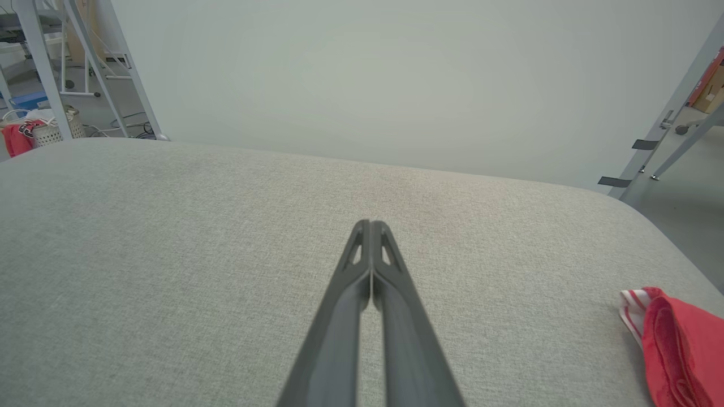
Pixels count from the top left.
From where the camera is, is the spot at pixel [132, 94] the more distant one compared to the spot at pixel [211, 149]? Yes
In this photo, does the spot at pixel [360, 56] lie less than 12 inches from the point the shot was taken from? No
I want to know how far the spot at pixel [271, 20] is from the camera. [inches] Roughly 21.6 inches.
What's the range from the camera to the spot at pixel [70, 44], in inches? That's 79.0 inches.
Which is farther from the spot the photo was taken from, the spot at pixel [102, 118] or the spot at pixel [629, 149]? It would be the spot at pixel [102, 118].
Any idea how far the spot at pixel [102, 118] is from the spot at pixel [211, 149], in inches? Estimated: 68.6 inches.
